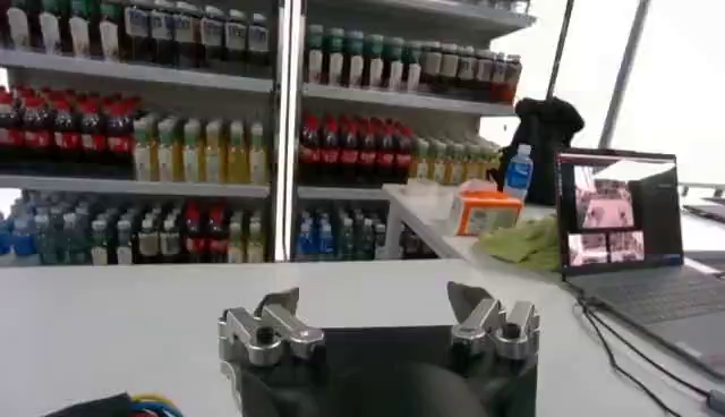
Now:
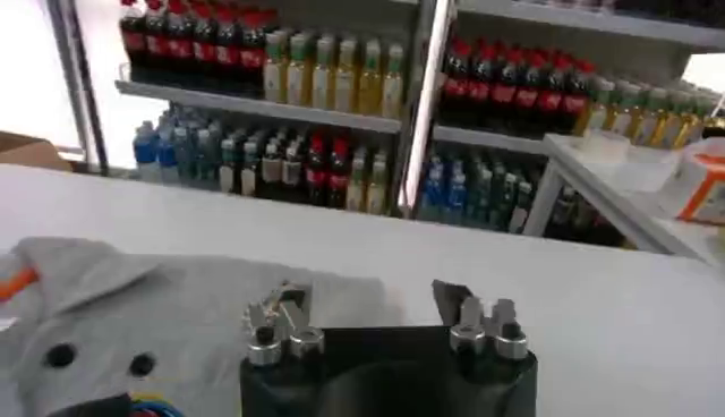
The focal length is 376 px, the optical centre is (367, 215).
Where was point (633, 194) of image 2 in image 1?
[435, 222]
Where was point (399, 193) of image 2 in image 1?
[275, 248]
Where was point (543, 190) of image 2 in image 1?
[389, 229]
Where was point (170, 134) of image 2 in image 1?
[28, 222]
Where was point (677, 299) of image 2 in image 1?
[439, 284]
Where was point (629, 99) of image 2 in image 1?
[440, 153]
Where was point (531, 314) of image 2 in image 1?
[344, 307]
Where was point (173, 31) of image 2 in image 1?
[30, 122]
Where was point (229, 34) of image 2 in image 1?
[94, 123]
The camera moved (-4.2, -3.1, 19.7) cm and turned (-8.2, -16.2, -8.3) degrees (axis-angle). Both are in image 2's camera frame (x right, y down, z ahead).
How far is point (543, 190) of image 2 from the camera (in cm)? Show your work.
Same point in image 1: (389, 229)
Lens distortion: small
Corrected for the turn = (389, 229) rotated by (8.2, 16.2, 8.3) degrees = (502, 185)
Parallax in x = 502 - 543 = -41 px
Pixels from centre = 502 - 367 = 135 px
Depth = (focal length * move right - pixels from centre * move ahead) / parallax = (376 * (-4.2) - 135 * 19.7) / (-41) = (-1579.2 - 2659.5) / (-41) = -4238.7 / (-41) = 103.4 cm
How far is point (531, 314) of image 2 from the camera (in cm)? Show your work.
Same point in image 1: (344, 307)
Lens distortion: small
Corrected for the turn = (344, 307) rotated by (8.2, 16.2, 8.3) degrees = (442, 256)
Parallax in x = 442 - 531 = -89 px
Pixels from centre = 442 - 367 = 75 px
Depth = (focal length * move right - pixels from centre * move ahead) / parallax = (376 * (-4.2) - 75 * 19.7) / (-89) = (-1579.2 - 1477.5) / (-89) = -3056.7 / (-89) = 34.3 cm
